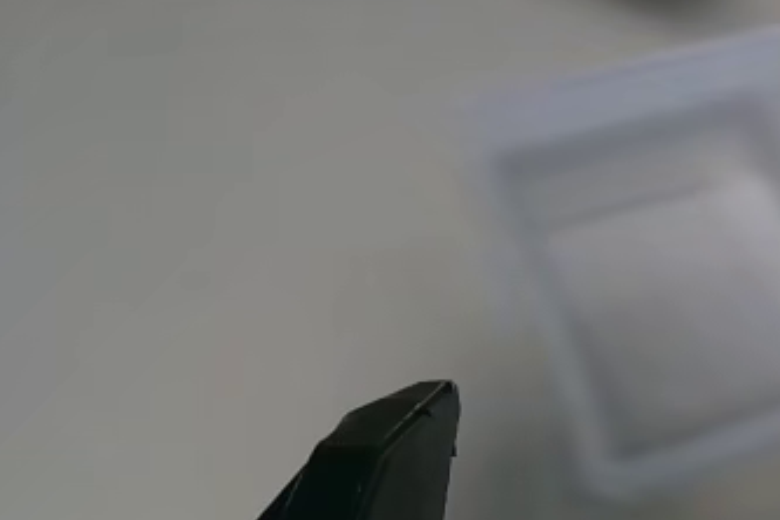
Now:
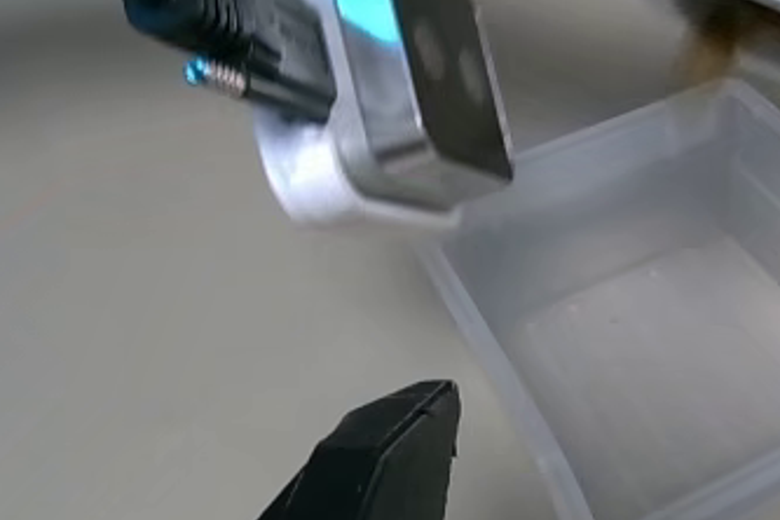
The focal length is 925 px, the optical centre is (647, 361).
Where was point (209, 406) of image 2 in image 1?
[233, 286]
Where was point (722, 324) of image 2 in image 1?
[747, 269]
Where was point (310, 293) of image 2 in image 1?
[338, 182]
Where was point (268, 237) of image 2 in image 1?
[295, 115]
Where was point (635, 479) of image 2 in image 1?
[652, 412]
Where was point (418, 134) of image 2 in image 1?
moved
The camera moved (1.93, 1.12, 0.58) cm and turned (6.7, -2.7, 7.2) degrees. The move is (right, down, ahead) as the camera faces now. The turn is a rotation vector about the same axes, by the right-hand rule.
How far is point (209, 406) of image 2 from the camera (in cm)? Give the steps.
Same point in image 1: (233, 286)
Lens distortion: small
Corrected for the turn = (233, 286) rotated by (-6.7, 2.7, -7.2) degrees = (285, 443)
Disparity in x = 285 - 209 = 76 px
Pixels from centre = 285 - 647 = -362 px
Depth = (focal length · move right - pixels from centre · move ahead) / disparity = (925 · 1.93 - (-362) · 0.58) / 76 = (1785.25 - (-209.96)) / 76 = 1995.21 / 76 = 26.3 cm
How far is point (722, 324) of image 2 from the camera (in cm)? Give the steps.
Same point in image 1: (747, 269)
Lens distortion: small
Corrected for the turn = (747, 269) rotated by (-6.7, 2.7, -7.2) degrees = (785, 362)
Disparity in x = 785 - 722 = 63 px
Pixels from centre = 785 - 647 = 138 px
Depth = (focal length · move right - pixels from centre · move ahead) / disparity = (925 · 1.93 - 138 · 0.58) / 63 = (1785.25 - 80.04) / 63 = 1705.21 / 63 = 27.1 cm
